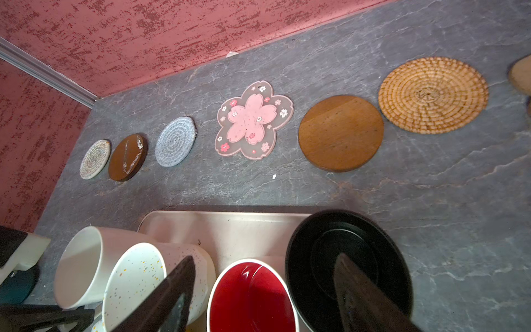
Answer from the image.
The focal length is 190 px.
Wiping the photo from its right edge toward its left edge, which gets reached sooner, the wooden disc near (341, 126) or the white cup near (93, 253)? the wooden disc
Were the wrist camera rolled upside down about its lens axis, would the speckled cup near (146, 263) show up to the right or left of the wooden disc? right
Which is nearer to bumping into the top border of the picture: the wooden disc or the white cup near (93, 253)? the wooden disc
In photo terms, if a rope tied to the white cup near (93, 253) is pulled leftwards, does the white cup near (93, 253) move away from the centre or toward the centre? away from the centre
